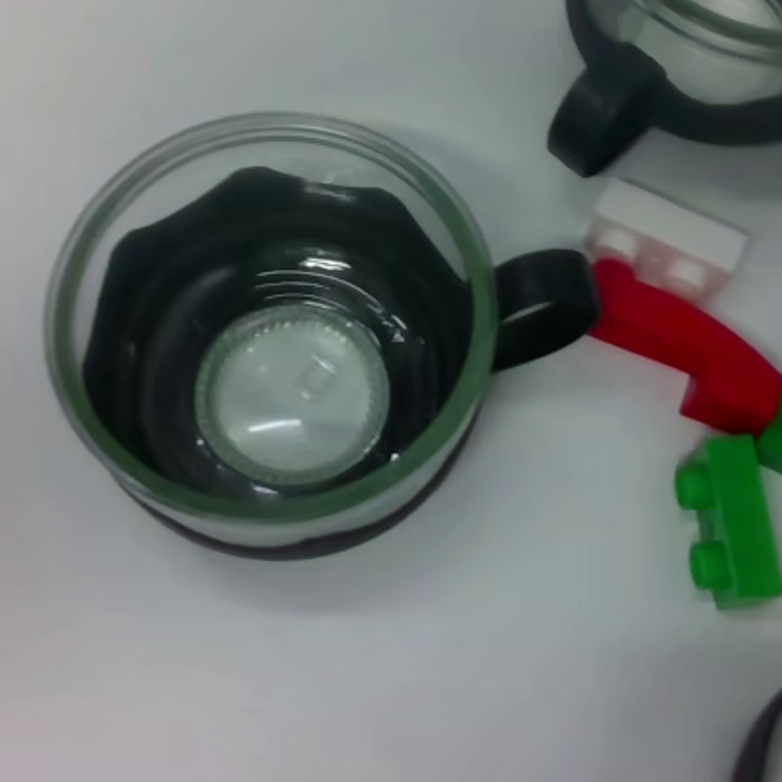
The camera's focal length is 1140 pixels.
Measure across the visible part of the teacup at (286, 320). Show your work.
True size ≈ 7.8 cm
Edges: (124, 489), (431, 170)
Size in pixels = √((431 - 124)² + (489 - 170)²) = 443 px
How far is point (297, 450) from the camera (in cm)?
23.6
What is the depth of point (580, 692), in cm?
22.3
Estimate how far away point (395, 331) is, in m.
0.239
